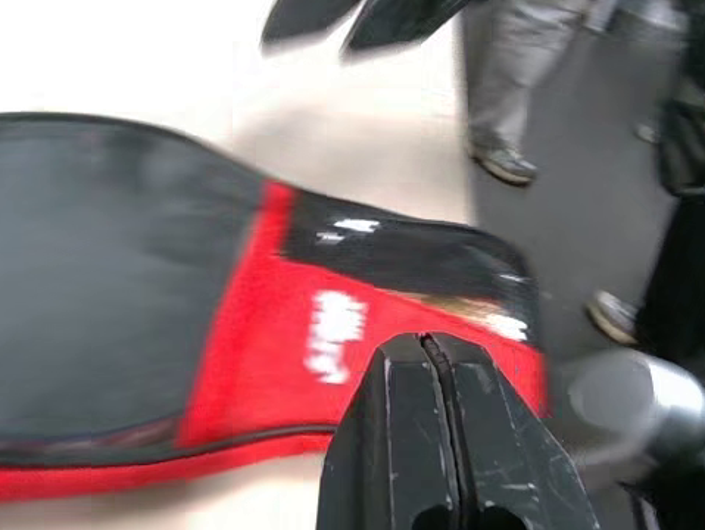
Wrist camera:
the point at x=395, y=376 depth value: 7.3 cm
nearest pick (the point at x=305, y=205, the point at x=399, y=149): the point at x=305, y=205
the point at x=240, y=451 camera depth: 18.2 cm
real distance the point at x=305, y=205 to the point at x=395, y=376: 19.3 cm
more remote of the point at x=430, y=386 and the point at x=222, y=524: the point at x=222, y=524
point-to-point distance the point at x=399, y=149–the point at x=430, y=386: 28.6 cm
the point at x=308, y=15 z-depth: 24.8 cm
